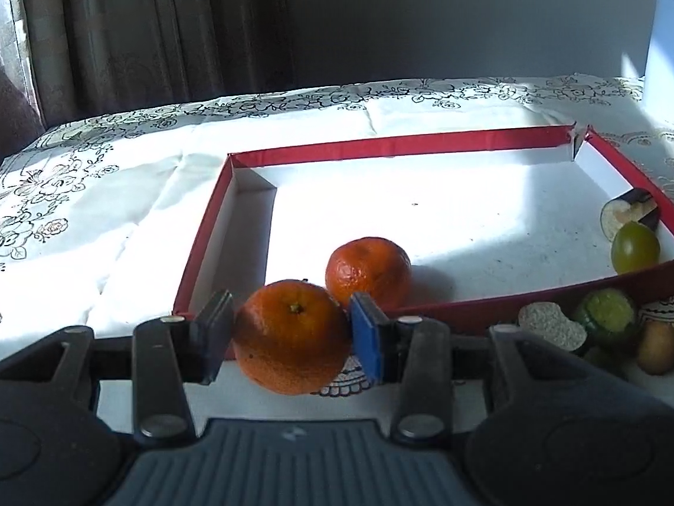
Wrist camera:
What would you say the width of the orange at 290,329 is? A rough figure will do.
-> 4 cm.
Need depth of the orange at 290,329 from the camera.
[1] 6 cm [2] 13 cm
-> 2
